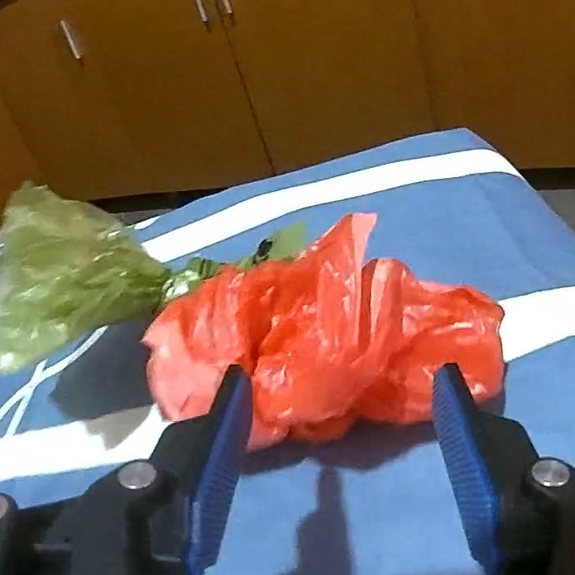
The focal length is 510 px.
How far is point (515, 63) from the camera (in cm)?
86.3
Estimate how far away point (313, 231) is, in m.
0.282
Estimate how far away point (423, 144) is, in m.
0.332
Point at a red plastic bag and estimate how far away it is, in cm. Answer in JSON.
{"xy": [335, 336], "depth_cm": 14.9}
